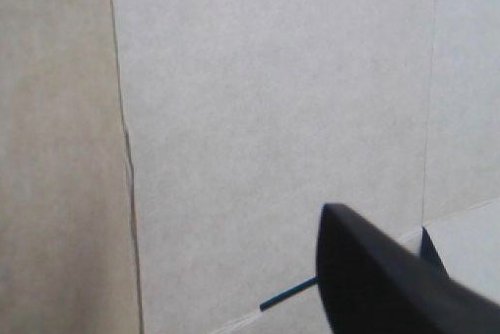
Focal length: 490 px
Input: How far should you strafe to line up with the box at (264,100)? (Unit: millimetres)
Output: 33 millimetres to the right.
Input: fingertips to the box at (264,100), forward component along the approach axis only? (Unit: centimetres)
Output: 8.6 centimetres.
